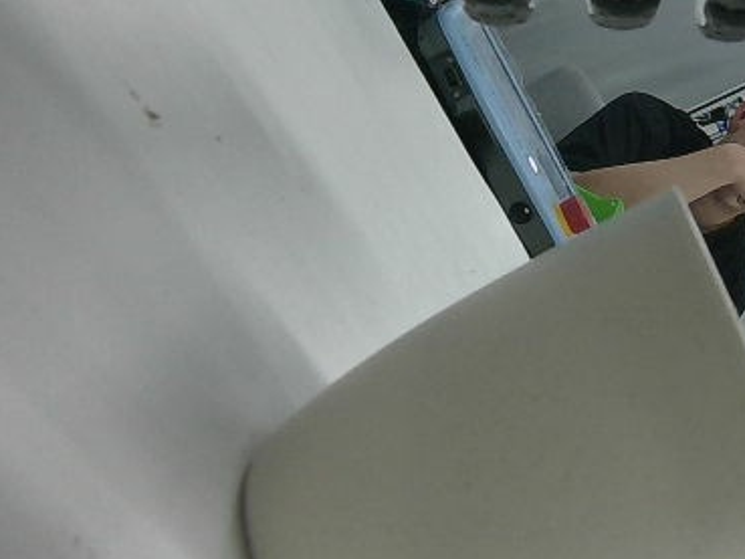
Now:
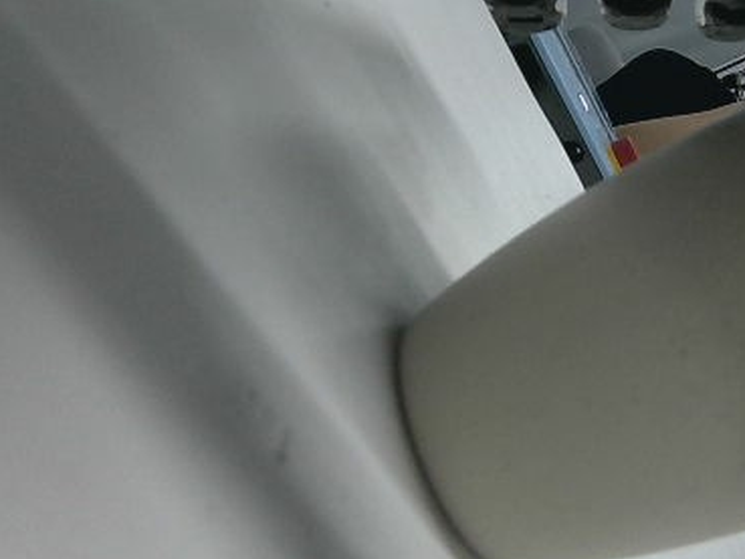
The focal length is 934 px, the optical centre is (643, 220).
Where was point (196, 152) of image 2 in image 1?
[43, 324]
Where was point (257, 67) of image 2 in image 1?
[123, 224]
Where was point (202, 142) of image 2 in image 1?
[52, 312]
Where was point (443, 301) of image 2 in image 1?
[281, 430]
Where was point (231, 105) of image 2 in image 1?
[88, 269]
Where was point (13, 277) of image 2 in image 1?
out of view
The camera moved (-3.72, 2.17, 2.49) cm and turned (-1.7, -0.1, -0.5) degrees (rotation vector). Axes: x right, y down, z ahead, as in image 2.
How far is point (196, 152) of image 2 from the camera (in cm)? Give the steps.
Same point in image 1: (43, 324)
Lens distortion: small
With the camera's turn undone = (43, 324) rotated by (1.7, 0.1, 0.5) degrees = (46, 291)
Disparity in x = 46 - 196 = -150 px
Pixels from centre = 46 - 643 = -597 px
Depth = (focal length * move right - pixels from centre * move ahead) / disparity = (934 * (-3.72) - (-597) * 2.49) / (-150) = (-3474.48 - (-1486.53)) / (-150) = -1987.95 / (-150) = 13.3 cm
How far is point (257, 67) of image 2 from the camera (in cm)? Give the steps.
Same point in image 1: (123, 224)
Lens distortion: small
With the camera's turn undone = (123, 224) rotated by (1.7, 0.1, 0.5) degrees = (125, 192)
Disparity in x = 125 - 257 = -132 px
Pixels from centre = 125 - 643 = -518 px
Depth = (focal length * move right - pixels from centre * move ahead) / disparity = (934 * (-3.72) - (-518) * 2.49) / (-132) = (-3474.48 - (-1289.82)) / (-132) = -2184.66 / (-132) = 16.6 cm
